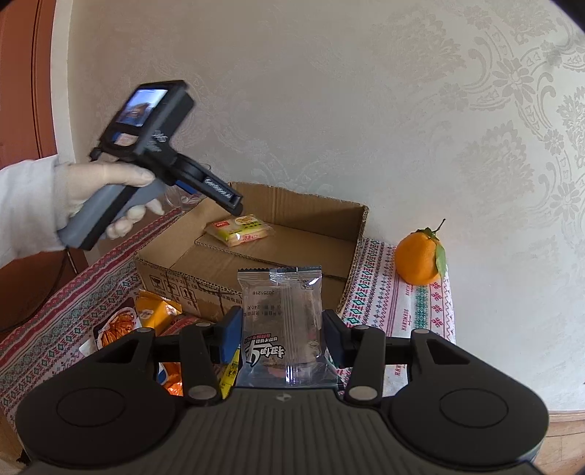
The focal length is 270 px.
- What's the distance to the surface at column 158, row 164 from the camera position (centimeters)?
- 22.0 centimeters
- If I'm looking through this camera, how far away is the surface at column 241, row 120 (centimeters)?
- 47.1 centimeters
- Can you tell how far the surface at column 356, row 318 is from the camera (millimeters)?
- 337 millimeters
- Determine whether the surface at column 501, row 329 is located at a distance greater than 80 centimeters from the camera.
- no
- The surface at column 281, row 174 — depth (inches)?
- 19.6 inches
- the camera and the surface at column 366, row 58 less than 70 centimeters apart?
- yes
